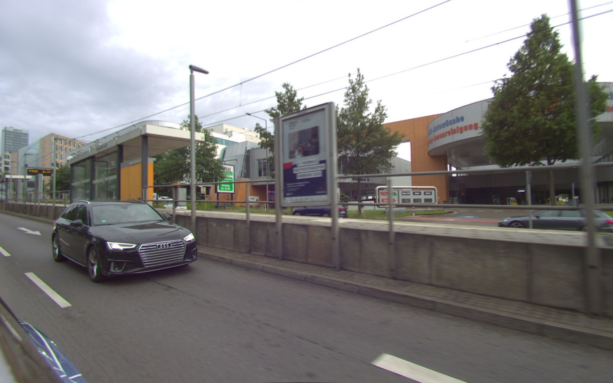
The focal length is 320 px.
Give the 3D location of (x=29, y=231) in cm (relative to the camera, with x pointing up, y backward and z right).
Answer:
(-185, -1489, -1272)

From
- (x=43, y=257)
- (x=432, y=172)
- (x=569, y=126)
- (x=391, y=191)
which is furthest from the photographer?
(x=569, y=126)

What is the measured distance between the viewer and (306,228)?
6.25 metres

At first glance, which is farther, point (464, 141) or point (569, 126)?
point (464, 141)

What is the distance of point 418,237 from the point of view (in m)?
4.78

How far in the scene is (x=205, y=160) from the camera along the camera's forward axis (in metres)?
46.0

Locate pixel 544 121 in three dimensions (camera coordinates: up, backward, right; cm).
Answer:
(405, -1916, 1463)

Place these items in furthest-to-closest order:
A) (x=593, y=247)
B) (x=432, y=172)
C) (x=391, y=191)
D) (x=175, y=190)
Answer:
(x=175, y=190)
(x=391, y=191)
(x=432, y=172)
(x=593, y=247)

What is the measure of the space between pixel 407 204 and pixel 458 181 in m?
74.9

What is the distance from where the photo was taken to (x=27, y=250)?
9120mm

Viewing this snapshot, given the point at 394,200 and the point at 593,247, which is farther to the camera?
the point at 394,200

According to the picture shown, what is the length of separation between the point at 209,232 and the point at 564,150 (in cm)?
2311

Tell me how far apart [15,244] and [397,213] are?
12.5 metres

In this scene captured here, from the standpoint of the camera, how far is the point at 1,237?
12.6 metres

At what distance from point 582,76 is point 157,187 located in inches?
415

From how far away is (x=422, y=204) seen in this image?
4.66m

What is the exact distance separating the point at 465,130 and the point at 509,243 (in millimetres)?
48068

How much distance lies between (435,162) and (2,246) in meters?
62.3

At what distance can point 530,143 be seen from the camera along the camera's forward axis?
24.1 metres

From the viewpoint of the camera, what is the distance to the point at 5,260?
306 inches

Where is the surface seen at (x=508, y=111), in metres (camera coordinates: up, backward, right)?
(5.73, -23.89, 15.51)

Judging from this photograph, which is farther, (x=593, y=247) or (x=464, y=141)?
(x=464, y=141)

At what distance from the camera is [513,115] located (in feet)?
69.3
